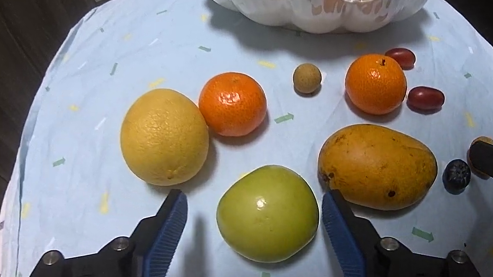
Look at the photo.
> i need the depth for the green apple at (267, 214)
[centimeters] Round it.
10 centimeters
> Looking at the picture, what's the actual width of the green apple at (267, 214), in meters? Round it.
0.04 meters
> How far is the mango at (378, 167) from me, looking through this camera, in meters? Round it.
0.12 meters
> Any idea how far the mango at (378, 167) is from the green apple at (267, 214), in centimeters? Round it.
6 centimeters
